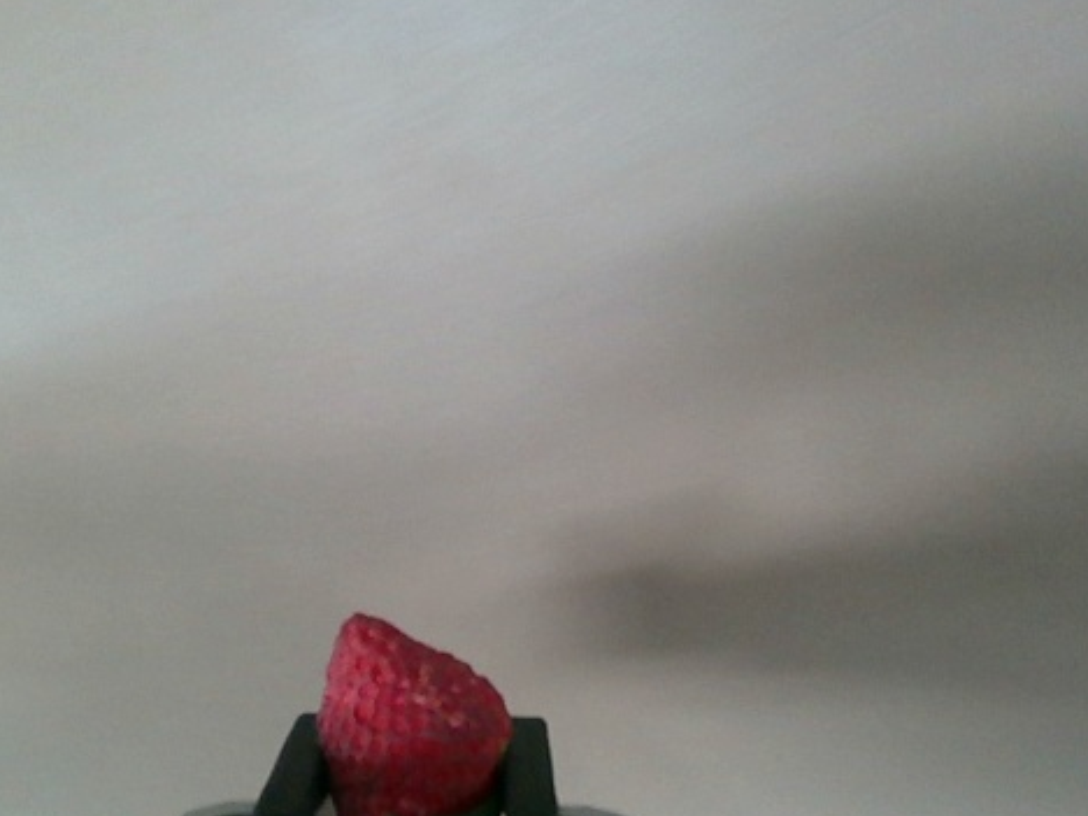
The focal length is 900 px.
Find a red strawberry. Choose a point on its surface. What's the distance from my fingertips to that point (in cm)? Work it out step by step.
Where the fingertips would meet: at (425, 770), depth ~ 16.4 cm
Red strawberry: at (414, 728), depth ~ 12.9 cm
Ahead = object depth - fingertip depth = 12.9 - 16.4 = -3.5 cm
Right of the fingertips ~ 0.1 cm
Down from the fingertips ~ -1.9 cm
Distance = sqrt(ahead**2 + right**2 + down**2) = sqrt((-3.5)**2 + 0.1**2 + (-1.9)**2) = 4.0 cm
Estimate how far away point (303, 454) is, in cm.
24.0
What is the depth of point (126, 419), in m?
0.254
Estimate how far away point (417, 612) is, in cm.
24.3
